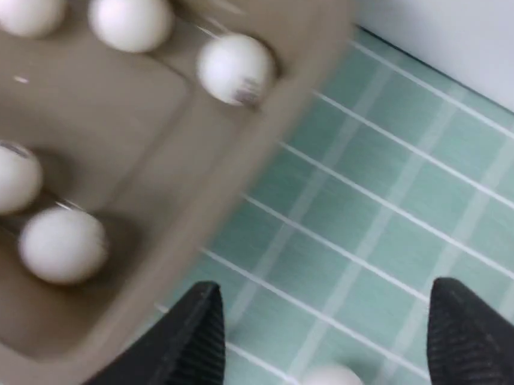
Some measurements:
the plain ball at pixel (235, 63) grip opening - 4 cm.
estimated depth of the plain ball at pixel (235, 63) - 29 cm.
